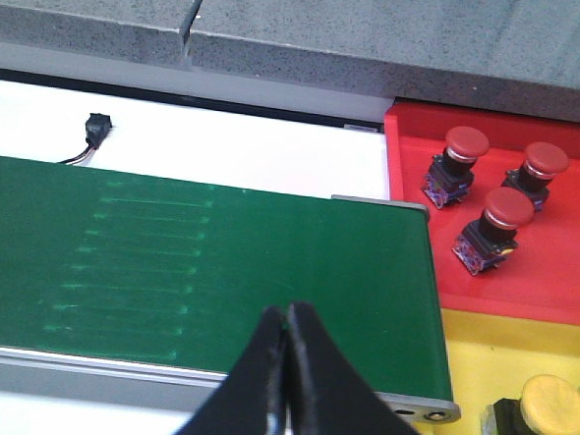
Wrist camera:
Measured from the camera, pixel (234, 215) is 36 centimeters away.
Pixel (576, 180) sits 53 centimeters from the camera.
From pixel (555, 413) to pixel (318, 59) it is 35 centimeters.
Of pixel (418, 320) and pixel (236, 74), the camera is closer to pixel (418, 320).
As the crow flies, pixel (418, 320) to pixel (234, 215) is 15 centimeters.
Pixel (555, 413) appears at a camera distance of 28 centimeters.
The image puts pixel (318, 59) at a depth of 47 centimeters.
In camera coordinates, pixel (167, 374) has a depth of 28 centimeters.
